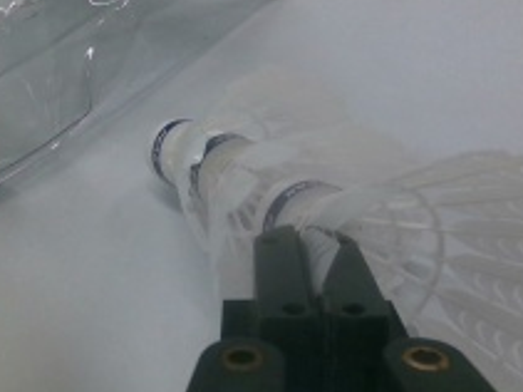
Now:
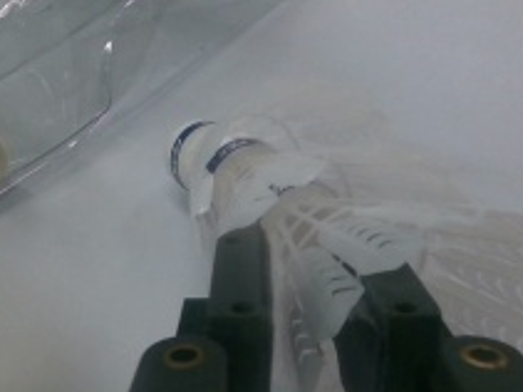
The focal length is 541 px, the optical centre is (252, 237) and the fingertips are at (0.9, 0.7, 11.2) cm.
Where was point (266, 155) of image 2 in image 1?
[247, 148]
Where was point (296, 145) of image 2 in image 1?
[275, 139]
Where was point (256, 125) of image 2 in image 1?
[236, 123]
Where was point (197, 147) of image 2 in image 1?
[178, 143]
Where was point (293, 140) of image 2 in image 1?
[272, 136]
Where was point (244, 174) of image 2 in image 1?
[226, 167]
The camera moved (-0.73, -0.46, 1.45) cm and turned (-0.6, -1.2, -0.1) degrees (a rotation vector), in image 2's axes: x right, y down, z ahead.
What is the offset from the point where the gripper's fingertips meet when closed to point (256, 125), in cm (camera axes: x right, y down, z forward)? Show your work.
Same point in image 1: (236, 123)
Lens distortion: small
Without the rotation = (236, 123) rotated by (0.6, 1.2, 0.1) degrees = (248, 117)
Disparity in x = 248 - 256 = -8 px, too small to triangulate
Depth ~ 17.3 cm
Right of the camera = (x - centre x) * depth / focal length = (256 - 252) * 17.3 / 541 = 0.1 cm
Down from the camera = (y - centre y) * depth / focal length = (125 - 237) * 17.3 / 541 = -3.6 cm
From the fingertips = (right, down, depth) - fingertips = (0.1, -3.6, 17.3) - (0.9, 0.7, 11.2) = (-0.8, -4.3, 6.1) cm
Is that point where the fingertips would close? no
